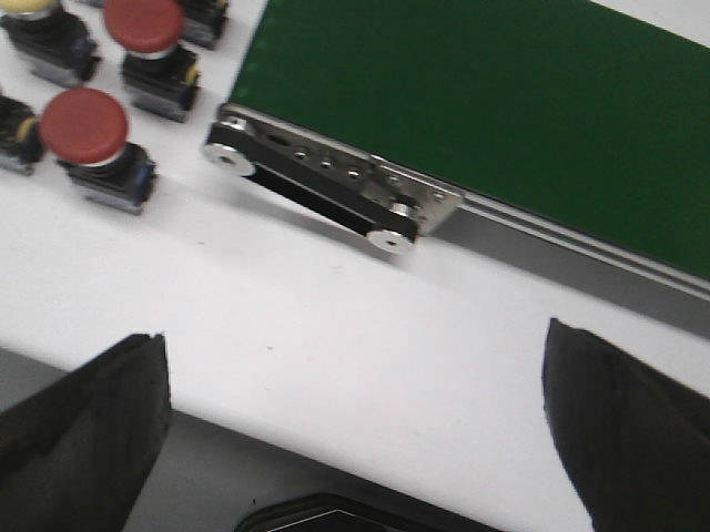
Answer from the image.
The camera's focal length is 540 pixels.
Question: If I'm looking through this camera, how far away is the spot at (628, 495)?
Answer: 7.8 cm.

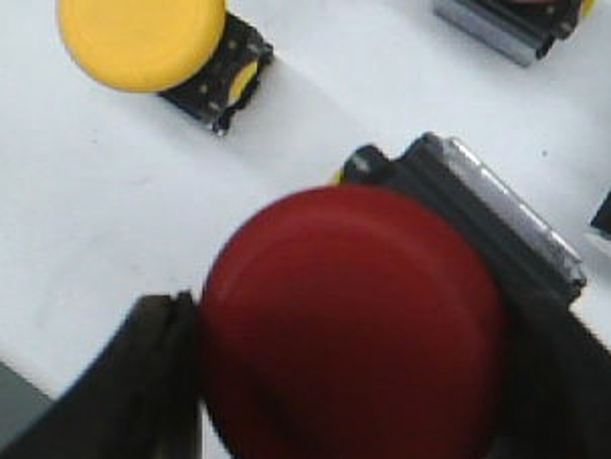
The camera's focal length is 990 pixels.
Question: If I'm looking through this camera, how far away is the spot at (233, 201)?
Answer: 29.1 cm.

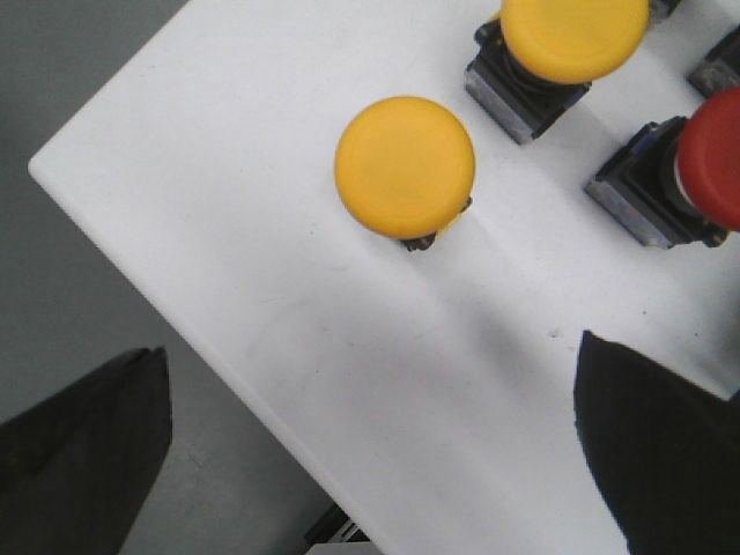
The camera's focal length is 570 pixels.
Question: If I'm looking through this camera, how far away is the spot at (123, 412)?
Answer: 8.2 cm.

